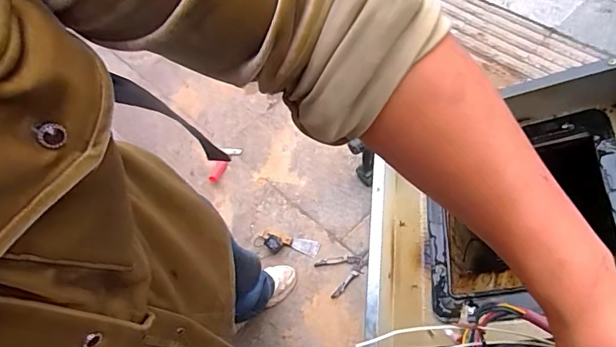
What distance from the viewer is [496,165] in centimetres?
23.0

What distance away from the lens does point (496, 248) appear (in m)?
0.25

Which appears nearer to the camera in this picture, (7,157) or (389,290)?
(7,157)

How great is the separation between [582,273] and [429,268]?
236 millimetres

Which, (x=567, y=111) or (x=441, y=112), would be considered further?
(x=567, y=111)

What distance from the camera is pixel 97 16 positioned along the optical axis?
0.20m

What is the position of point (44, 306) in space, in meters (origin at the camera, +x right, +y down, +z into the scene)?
(-0.122, 0.064, 0.236)

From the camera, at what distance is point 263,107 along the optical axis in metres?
1.70

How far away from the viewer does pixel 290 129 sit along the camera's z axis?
163.1 centimetres

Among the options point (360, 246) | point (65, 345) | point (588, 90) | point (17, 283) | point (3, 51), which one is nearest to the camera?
point (3, 51)

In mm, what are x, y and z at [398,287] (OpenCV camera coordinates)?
(97, 120, 466)

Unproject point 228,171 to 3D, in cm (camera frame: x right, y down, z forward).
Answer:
(-25.1, -0.3, 159.2)

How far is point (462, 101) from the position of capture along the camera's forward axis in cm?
23.2

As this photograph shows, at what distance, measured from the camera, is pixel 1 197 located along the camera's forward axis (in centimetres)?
19.3

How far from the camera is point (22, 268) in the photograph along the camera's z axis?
0.22m

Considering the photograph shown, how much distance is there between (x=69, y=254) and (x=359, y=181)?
4.072 ft

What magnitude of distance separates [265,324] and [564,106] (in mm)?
1011

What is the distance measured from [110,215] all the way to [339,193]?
1.20m

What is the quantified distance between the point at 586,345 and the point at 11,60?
11.49 inches

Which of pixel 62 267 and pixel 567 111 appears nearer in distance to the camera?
pixel 62 267

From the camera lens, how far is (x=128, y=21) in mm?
202

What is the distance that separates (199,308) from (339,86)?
349 millimetres

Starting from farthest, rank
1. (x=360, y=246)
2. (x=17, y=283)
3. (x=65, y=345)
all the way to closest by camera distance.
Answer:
(x=360, y=246) > (x=65, y=345) > (x=17, y=283)
